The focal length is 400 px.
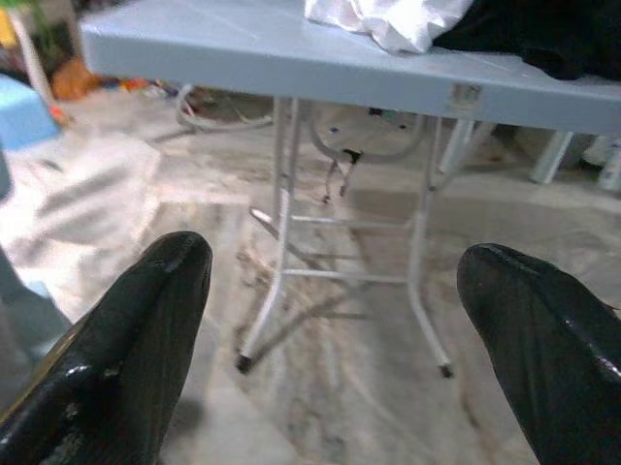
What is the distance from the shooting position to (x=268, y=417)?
81.9 centimetres

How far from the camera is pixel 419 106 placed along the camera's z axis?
0.403 meters

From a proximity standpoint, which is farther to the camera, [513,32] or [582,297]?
[513,32]

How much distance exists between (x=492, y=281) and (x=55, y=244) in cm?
128.8

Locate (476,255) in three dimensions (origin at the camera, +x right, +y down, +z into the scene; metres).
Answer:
(0.040, 0.006, 0.096)

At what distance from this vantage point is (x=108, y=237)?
1153 mm

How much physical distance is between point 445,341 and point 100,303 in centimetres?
104.2

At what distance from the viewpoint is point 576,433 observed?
0.206 feet

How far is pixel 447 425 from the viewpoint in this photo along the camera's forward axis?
84.3 centimetres

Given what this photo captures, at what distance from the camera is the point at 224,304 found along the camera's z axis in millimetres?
1012

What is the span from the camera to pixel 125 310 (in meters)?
0.063

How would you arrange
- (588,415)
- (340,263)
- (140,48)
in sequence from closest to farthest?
(588,415) < (140,48) < (340,263)

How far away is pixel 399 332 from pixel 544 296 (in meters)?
0.984

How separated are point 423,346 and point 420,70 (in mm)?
760

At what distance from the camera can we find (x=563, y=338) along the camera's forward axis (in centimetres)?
6.5

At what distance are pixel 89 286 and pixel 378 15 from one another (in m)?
0.941

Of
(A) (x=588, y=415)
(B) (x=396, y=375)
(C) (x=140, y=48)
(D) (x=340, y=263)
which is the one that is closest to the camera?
(A) (x=588, y=415)

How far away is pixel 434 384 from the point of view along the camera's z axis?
91.0 cm

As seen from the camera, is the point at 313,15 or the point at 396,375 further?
the point at 396,375

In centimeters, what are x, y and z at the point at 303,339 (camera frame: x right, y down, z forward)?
(-2.6, 26.4, 96.1)

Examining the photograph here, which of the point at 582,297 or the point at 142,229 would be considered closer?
the point at 582,297

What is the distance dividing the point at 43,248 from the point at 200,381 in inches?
24.87

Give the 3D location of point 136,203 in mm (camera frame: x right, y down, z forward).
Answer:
(-577, -90, 1279)
